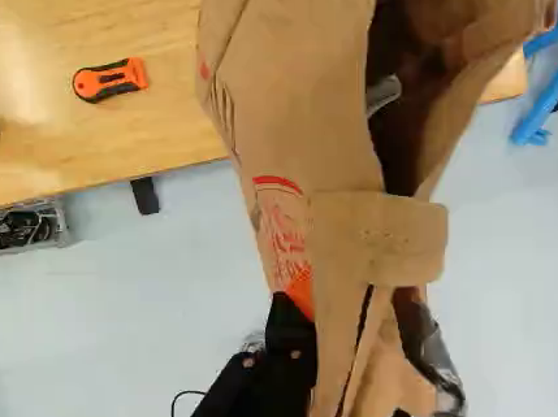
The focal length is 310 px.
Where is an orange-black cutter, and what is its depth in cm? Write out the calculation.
Position in the image: (111, 79)
Opposite edges: (73, 89), (145, 73)
Apparent size = √((145 − 73)² + (89 − 73)²) = 74 px
Actual size ≈ 10.8 cm
Depth = focal length × actual size / apparent size = 310 × 10.8 / 74 = 45.2 cm
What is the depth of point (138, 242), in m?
1.19
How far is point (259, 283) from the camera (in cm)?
119.4
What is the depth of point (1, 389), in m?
1.23
